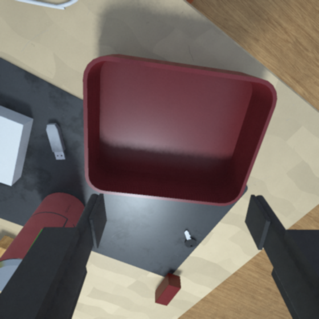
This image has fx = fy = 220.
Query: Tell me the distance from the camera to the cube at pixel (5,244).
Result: About 35.9 cm
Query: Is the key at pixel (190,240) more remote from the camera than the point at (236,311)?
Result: No
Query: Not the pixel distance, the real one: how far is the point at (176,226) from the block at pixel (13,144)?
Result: About 25.7 cm
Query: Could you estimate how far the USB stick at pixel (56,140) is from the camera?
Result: About 28.2 cm
